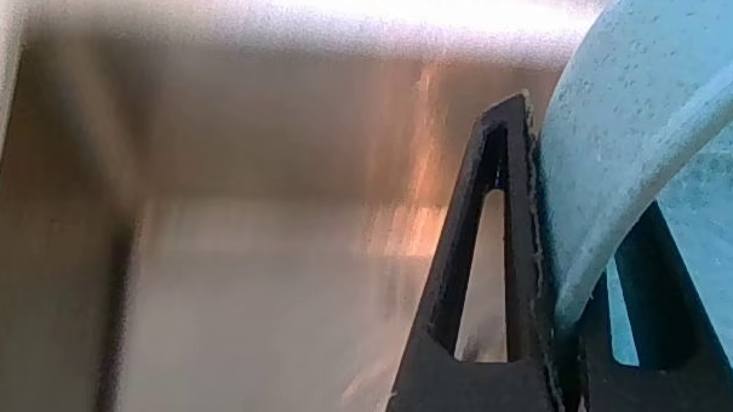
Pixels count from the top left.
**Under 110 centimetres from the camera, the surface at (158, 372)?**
Yes.

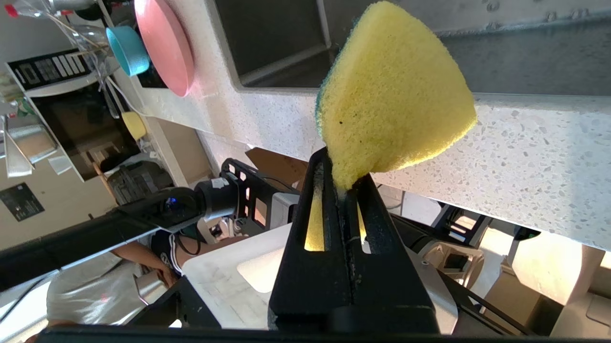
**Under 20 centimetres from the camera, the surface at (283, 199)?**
No.

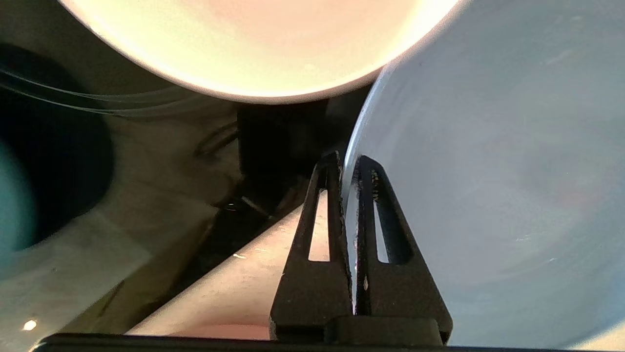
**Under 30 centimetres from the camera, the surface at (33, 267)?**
Yes.

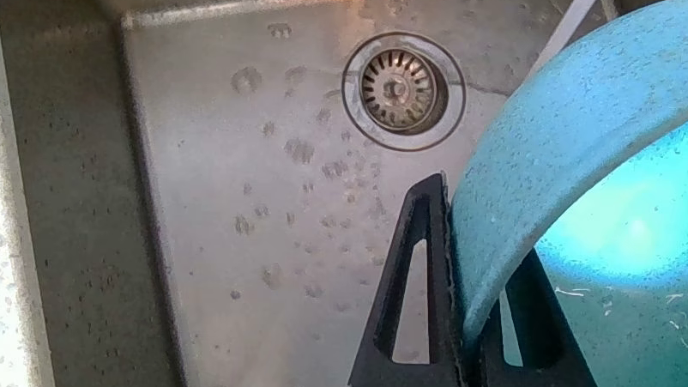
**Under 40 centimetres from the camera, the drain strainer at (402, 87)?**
No.

